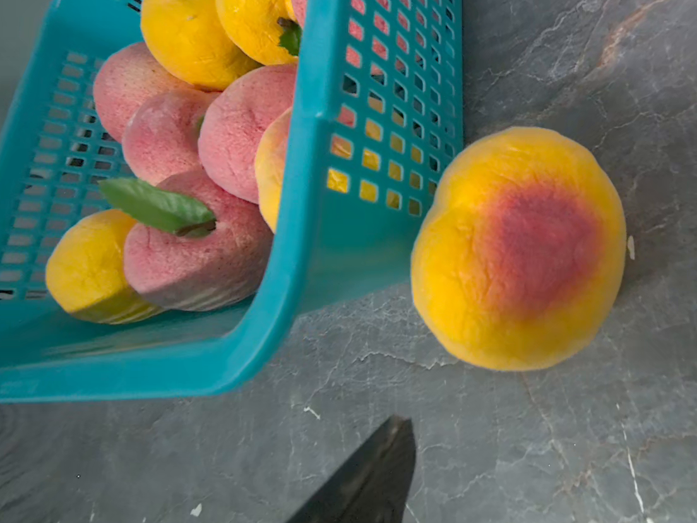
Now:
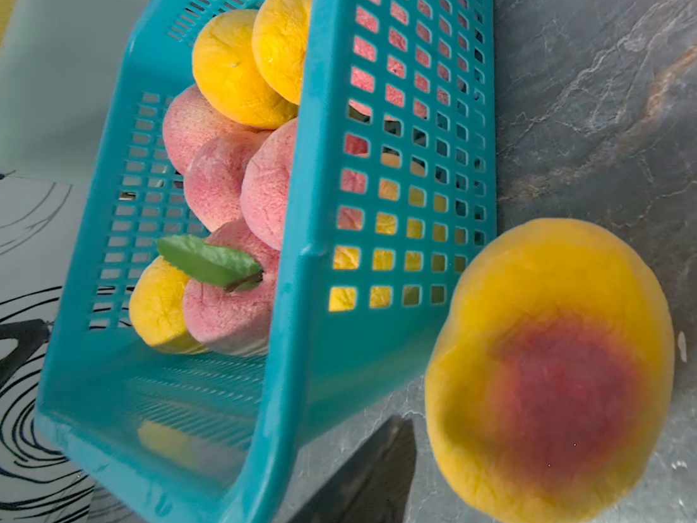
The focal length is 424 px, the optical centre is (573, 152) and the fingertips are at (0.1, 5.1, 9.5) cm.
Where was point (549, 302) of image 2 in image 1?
[527, 171]
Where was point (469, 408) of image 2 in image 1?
[459, 256]
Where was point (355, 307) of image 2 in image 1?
[347, 192]
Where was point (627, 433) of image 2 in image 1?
[591, 273]
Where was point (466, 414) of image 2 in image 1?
[457, 260]
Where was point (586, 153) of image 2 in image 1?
[548, 99]
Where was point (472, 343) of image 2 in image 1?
[461, 207]
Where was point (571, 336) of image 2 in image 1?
[546, 195]
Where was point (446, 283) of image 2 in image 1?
[421, 199]
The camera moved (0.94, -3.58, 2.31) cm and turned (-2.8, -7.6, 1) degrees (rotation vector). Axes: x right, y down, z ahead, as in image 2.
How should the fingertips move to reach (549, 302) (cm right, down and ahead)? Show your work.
Same point in image 1: (527, 171)
Lens distortion: small
With the camera's turn undone = (527, 171) rotated by (2.8, 7.6, -1) degrees = (584, 150)
Disparity in y = 150 − 302 = -152 px
Pixels from centre = 150 − 152 = -2 px
Depth = (focal length × move down − pixels from centre × move ahead) / disparity = (424 × (-3.58) − (-2) × 2.31) / (-152) = (-1517.92 − (-4.62)) / (-152) = -1513.3 / (-152) = 10.0 cm
Right of the camera ≈ -0.6 cm
Down from the camera ≈ 3.3 cm
From the fingertips = (right, down, depth) − fingertips = (-0.6, 3.3, 10.0) − (0.1, 5.1, 9.5) = (-0.7, -1.8, 0.5) cm
Between the fingers? maybe
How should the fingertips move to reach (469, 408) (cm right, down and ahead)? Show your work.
Same point in image 1: (459, 256)
Lens distortion: small
With the camera's turn undone = (459, 256) rotated by (2.8, 7.6, -1) degrees = (520, 233)
Disparity in y = 233 − 408 = -175 px
Pixels from centre = 233 − 152 = 81 px
Depth = (focal length × move down − pixels from centre × move ahead) / disparity = (424 × (-3.58) − 81 × 2.31) / (-175) = (-1517.92 − 187.11) / (-175) = -1705.03 / (-175) = 9.7 cm
Right of the camera ≈ -2.4 cm
Down from the camera ≈ 5.5 cm
From the fingertips = (right, down, depth) − fingertips = (-2.4, 5.5, 9.7) − (0.1, 5.1, 9.5) = (-2.5, 0.4, 0.2) cm
Between the fingers? maybe
